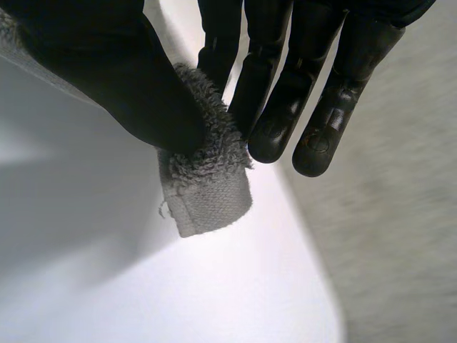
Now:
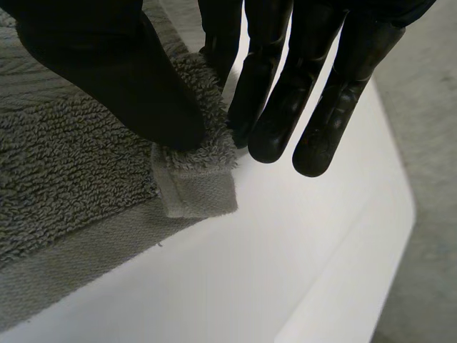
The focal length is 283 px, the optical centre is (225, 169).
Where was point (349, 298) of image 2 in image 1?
out of view
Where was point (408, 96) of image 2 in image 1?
[324, 213]
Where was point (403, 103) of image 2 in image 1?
[321, 219]
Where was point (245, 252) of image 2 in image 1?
out of view
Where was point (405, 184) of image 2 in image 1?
[333, 294]
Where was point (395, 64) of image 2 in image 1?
[310, 186]
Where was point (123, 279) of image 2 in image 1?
out of view
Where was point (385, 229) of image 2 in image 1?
out of view
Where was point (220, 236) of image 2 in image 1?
out of view
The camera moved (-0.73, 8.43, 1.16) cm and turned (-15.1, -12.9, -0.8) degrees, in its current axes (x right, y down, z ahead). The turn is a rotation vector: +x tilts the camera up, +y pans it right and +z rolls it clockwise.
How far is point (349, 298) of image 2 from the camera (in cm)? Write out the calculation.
Match in image 1: out of view, so can't triangulate
Depth ≈ 31.8 cm
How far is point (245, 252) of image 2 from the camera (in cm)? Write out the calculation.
Match in image 1: out of view, so can't triangulate
Depth ≈ 21.4 cm
